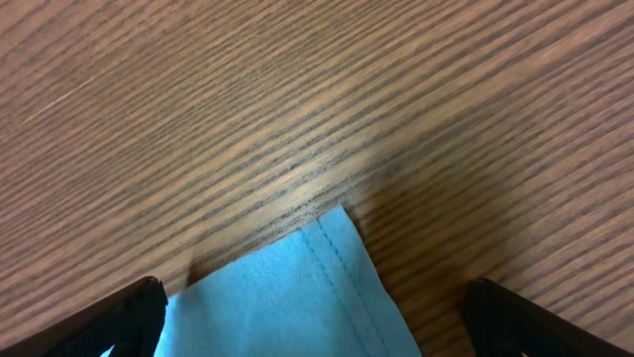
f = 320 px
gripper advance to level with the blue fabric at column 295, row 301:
0.7 cm
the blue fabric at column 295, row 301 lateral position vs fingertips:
0.6 cm to the left
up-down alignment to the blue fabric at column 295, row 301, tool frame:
1.0 cm down
